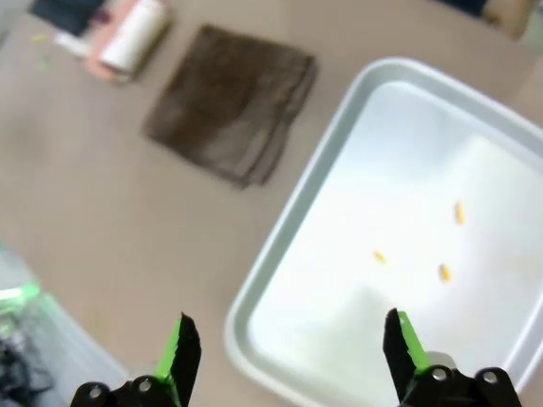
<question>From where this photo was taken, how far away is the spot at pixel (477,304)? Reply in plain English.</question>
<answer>The spot at pixel (477,304) lies at roughly 28.9 centimetres from the camera.</answer>
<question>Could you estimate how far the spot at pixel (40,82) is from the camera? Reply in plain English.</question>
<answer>In camera coordinates, the spot at pixel (40,82) has a depth of 49.3 centimetres.</answer>
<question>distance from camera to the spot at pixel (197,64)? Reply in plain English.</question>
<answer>The distance from the camera to the spot at pixel (197,64) comes out to 39.8 centimetres.</answer>
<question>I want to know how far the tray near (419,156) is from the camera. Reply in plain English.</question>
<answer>The distance between the lens and the tray near (419,156) is 32.7 centimetres.</answer>
